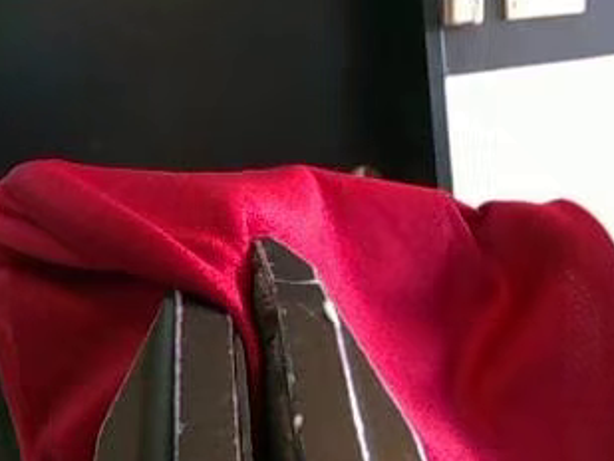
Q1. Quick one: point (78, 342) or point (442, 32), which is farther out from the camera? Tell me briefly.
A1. Point (442, 32) is further.

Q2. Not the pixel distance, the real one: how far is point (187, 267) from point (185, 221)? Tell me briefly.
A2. Around 1.9 cm.

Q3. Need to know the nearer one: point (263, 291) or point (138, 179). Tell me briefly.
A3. It looks like point (263, 291) is nearer.

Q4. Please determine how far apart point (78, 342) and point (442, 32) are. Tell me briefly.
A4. About 128.1 cm.

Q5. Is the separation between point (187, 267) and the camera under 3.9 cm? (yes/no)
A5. no

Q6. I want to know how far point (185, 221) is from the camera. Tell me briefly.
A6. Estimated at 11.2 cm.

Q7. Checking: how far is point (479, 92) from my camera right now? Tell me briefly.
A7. Estimated at 134.5 cm.

